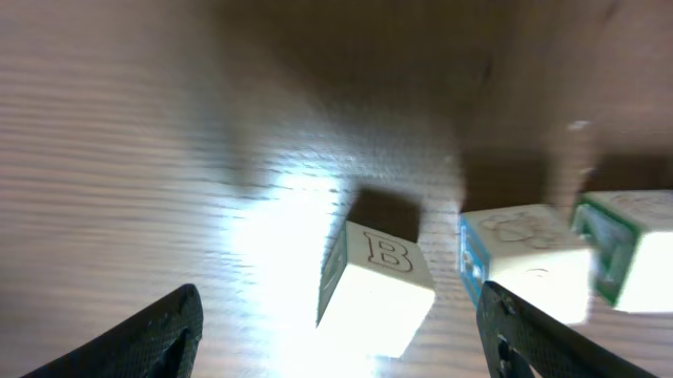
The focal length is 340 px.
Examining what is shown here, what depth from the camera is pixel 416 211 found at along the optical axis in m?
0.128

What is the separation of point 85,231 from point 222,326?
68 millimetres

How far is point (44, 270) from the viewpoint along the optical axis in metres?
0.141

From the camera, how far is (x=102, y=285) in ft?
0.469

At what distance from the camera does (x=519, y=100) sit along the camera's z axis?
0.113 m

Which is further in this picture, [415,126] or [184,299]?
[415,126]

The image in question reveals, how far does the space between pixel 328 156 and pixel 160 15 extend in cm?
6.9

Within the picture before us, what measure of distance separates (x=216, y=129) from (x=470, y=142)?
0.290ft

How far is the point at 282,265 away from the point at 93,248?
7.7cm

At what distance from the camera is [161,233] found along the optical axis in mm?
133

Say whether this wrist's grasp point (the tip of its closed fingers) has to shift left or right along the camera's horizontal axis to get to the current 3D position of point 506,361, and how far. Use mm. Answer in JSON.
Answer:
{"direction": "right", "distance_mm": 42}

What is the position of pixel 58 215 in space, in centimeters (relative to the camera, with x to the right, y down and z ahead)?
(-10.7, 1.1, 13.1)

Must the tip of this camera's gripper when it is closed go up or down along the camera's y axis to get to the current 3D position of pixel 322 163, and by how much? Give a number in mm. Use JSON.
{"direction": "up", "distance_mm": 43}

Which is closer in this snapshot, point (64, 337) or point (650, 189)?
point (650, 189)

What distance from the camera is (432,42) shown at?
0.107 metres

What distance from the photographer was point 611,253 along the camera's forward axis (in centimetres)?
10.9

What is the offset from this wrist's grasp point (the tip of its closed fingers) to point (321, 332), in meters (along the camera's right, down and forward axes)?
(-0.004, 0.012, 0.014)

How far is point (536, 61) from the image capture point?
10.8 centimetres

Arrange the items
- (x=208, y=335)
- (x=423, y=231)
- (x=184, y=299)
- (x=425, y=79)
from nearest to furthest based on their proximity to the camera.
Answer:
(x=184, y=299) < (x=425, y=79) < (x=423, y=231) < (x=208, y=335)

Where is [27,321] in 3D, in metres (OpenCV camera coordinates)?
(-0.136, 0.060, 0.151)

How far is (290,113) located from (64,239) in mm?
106

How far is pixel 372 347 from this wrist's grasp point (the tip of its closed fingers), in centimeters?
2.7

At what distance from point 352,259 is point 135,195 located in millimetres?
86

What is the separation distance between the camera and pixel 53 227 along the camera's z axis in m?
0.133

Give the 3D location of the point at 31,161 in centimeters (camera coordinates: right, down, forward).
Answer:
(-11.0, -1.0, 12.3)

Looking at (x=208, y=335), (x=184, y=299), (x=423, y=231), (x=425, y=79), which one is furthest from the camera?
(x=208, y=335)
